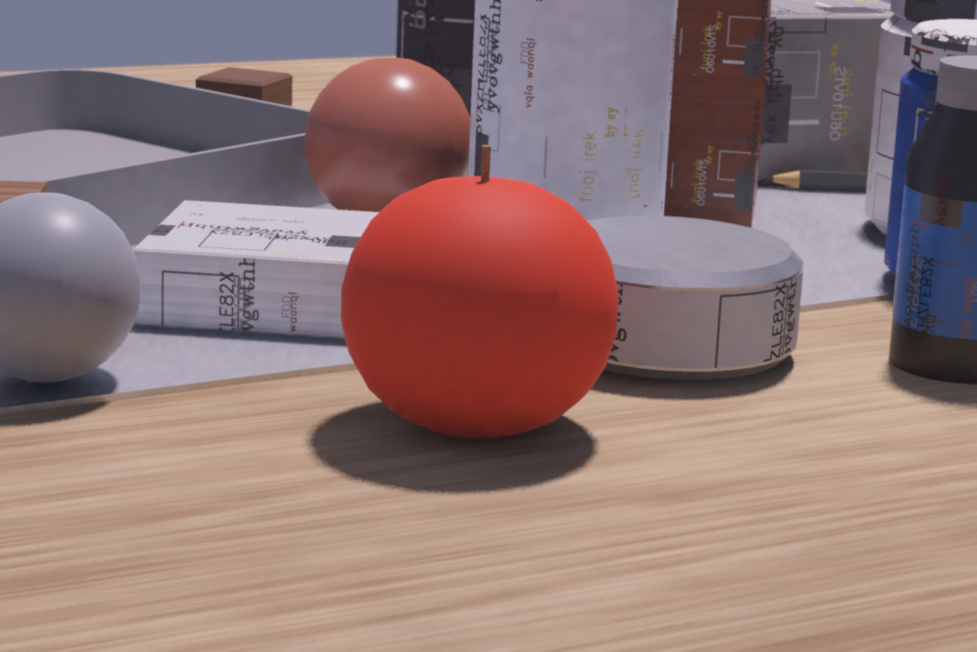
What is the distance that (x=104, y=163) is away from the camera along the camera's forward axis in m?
0.97

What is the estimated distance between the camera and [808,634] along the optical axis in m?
0.52

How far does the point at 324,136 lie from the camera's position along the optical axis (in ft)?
2.82

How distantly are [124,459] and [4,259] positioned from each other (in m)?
0.07

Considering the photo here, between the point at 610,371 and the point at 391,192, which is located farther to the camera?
the point at 391,192

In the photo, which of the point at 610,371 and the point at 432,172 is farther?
the point at 432,172

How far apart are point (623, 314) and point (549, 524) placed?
131mm

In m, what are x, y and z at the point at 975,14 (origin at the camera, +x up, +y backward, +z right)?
(0.120, -0.864, 0.188)

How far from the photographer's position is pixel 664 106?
32.31 inches

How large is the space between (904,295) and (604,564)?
8.37 inches

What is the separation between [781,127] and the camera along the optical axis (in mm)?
992

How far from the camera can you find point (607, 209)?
81.2 cm

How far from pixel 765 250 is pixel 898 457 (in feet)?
0.35

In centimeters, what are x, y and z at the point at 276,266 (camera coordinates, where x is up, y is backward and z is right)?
(1.9, -73.0, -6.9)

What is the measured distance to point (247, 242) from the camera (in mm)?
747

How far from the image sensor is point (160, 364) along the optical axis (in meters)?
0.70

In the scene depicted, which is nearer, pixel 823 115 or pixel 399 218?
pixel 399 218
